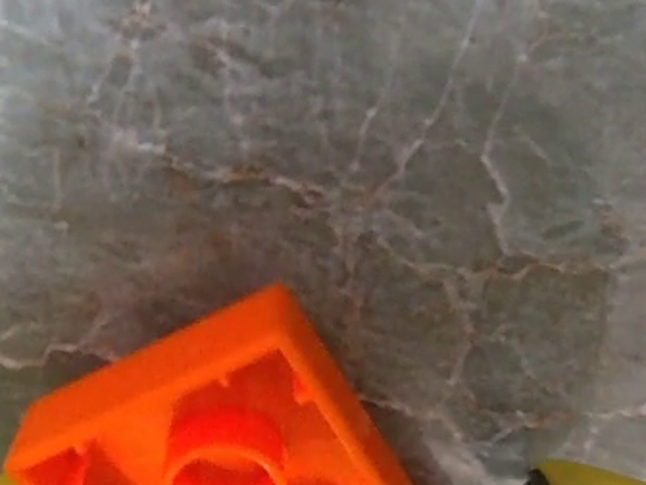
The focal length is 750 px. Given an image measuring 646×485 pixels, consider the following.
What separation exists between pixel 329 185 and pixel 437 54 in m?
0.017

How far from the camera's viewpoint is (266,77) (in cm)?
7.1

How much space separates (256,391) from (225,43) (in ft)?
0.120

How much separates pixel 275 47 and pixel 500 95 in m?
0.023

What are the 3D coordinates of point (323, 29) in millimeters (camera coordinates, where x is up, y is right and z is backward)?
(20, 0, -70)

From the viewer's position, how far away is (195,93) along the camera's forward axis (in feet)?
0.234

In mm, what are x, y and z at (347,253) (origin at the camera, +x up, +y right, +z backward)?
(-1, 3, -81)

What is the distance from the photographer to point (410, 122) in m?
0.075

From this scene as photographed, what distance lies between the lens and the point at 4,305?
0.080m

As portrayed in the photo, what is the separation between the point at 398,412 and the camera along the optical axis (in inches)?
3.60

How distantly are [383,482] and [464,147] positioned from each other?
37 mm

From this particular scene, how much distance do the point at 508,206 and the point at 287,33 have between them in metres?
0.030

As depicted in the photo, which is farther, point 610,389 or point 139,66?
point 610,389

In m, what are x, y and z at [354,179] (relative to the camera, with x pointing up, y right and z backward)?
(0.006, 0.003, -0.077)

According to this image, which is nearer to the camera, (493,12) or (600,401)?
(493,12)

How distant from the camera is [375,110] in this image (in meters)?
0.074

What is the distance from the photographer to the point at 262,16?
0.225 feet

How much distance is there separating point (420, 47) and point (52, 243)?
1.66 inches

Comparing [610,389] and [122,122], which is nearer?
[122,122]

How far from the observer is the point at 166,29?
2.70 inches

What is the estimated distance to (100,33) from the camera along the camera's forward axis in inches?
2.68
